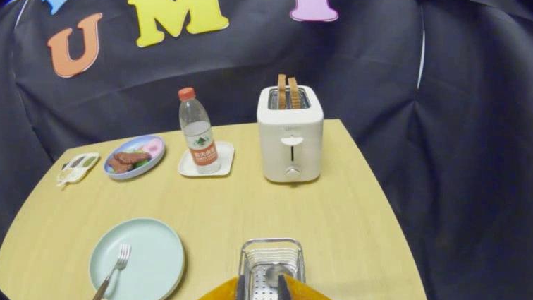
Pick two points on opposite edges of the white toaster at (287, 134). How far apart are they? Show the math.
Physical span ≈ 11.4 cm
Edge pixels: (259, 134), (322, 134)
Span in the image = 322 − 259 = 63 px
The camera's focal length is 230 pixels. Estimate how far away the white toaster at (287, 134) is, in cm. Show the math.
Distance from the camera = focal length × physical span / span in the image = 230 × 11.4 / 63 = 41.6 cm
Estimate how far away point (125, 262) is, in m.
0.338
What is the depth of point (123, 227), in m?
0.388
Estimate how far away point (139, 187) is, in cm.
51.5
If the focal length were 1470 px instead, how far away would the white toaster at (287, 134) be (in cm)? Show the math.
Distance from the camera = focal length × physical span / span in the image = 1470 × 11.4 / 63 = 266.0 cm
